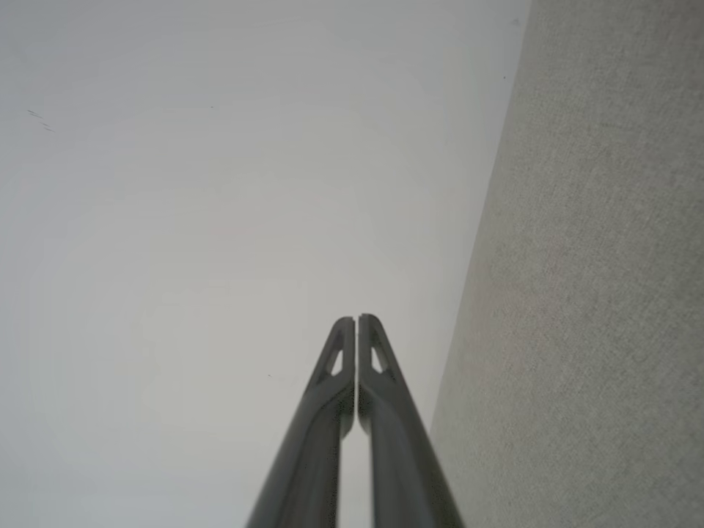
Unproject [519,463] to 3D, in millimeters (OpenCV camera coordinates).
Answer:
(132, 158, 284)

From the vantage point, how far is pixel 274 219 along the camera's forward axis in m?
0.524

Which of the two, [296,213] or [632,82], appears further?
[296,213]

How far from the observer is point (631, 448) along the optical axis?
17.7 centimetres

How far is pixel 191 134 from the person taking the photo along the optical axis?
47.1cm

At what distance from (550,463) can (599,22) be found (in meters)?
0.281

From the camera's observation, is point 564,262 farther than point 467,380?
No

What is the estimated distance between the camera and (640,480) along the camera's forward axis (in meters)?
0.170

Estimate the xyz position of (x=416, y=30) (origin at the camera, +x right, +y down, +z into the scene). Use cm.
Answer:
(7.9, -28.5, 43.8)

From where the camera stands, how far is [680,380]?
15.2 centimetres

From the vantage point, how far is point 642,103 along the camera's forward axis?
175 millimetres

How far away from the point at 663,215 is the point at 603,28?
0.409ft

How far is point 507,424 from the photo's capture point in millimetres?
309

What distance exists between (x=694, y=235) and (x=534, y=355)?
0.143 metres

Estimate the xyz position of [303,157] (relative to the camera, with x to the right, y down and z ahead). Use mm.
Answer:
(-66, -144, 491)

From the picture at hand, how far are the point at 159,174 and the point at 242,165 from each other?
0.114 m

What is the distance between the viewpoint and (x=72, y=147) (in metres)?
0.467

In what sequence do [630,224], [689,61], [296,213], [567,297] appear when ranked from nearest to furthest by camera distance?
1. [689,61]
2. [630,224]
3. [567,297]
4. [296,213]

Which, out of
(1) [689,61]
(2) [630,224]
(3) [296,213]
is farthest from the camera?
(3) [296,213]

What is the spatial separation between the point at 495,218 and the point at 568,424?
0.199 m

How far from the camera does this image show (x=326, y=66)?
1.472ft

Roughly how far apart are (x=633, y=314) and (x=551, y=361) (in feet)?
0.257

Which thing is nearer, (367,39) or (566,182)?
(566,182)
